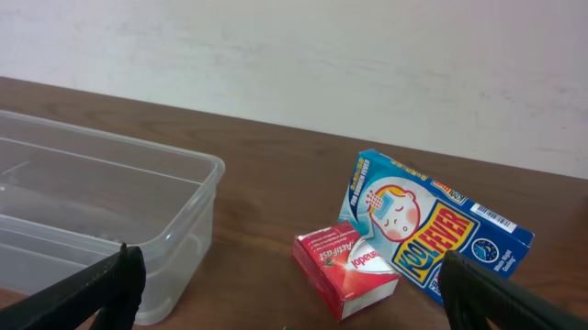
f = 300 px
the depth at point (390, 202) (inches)? Answer: 12.4 in
How far from the camera would you say point (248, 191) is (inches)? Answer: 16.3 in
Need depth of point (432, 38) from the camera. In inches, please. Answer: 19.9 in
What is the true 3D distance from point (432, 38) to point (248, 191) (inches)? Answer: 15.8 in
i need the depth for point (119, 286)
In inches, please. Answer: 3.2 in
Compute the depth of point (215, 49) in camera coordinates. In inches, please. Answer: 22.1 in
Give me the direct distance from point (424, 126) to point (390, 202). In inches, please. Answer: 12.9 in
